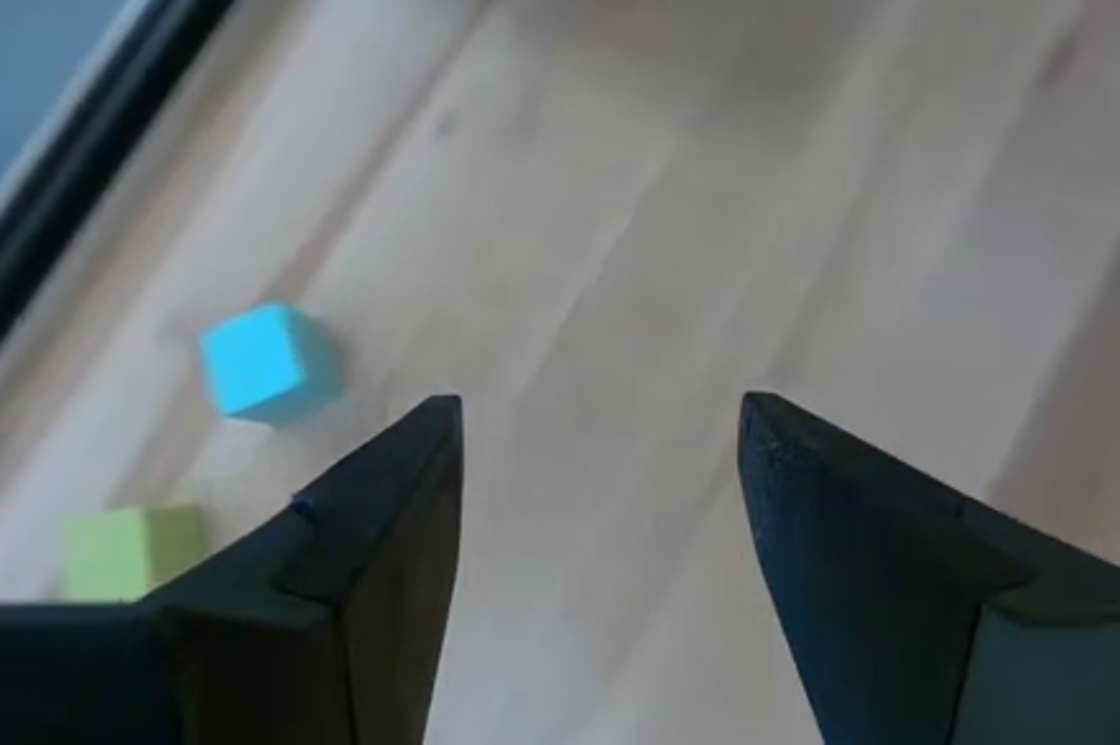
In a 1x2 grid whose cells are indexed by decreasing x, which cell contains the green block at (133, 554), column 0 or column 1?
column 1

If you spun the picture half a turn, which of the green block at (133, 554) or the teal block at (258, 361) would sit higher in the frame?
the green block

